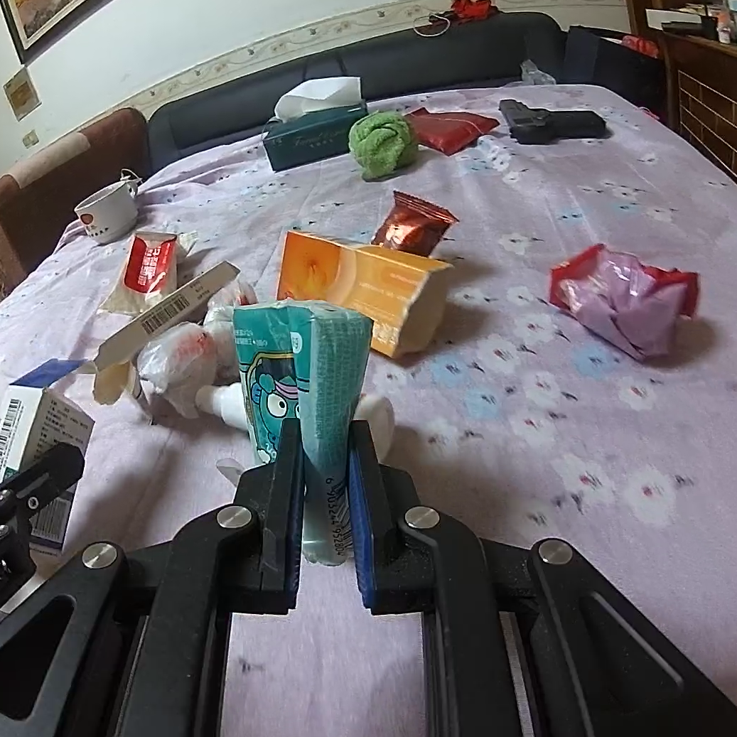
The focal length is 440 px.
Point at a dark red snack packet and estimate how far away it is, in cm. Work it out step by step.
Position in the image: (413, 223)
Endpoints: (386, 216), (441, 240)
Size in the image = √((441 − 386)² + (240 − 216)²) = 60 px
Physical size ≈ 3.6 cm
Distance from the camera = focal length × physical size / size in the image = 440 × 3.6 / 60 = 26.4 cm
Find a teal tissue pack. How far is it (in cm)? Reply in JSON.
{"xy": [306, 376], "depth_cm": 10.2}
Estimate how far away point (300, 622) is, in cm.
12.8
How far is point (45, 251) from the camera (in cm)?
150.6
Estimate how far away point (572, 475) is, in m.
0.14
